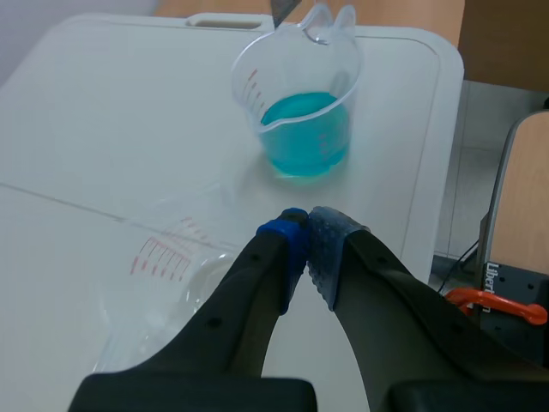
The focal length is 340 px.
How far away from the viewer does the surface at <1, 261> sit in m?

About 0.324 meters

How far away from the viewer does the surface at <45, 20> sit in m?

About 0.569 meters

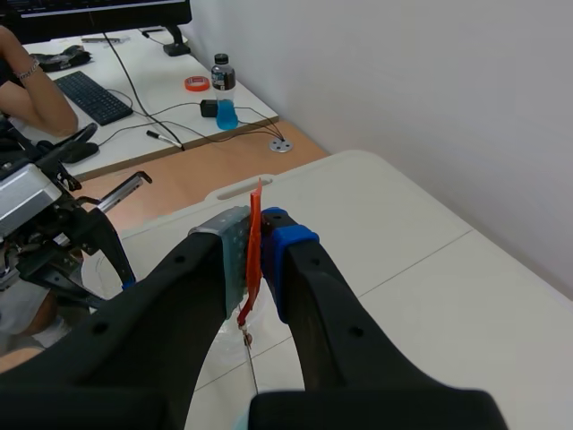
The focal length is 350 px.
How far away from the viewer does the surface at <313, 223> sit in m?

About 0.558 meters

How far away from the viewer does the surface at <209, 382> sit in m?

About 0.380 meters

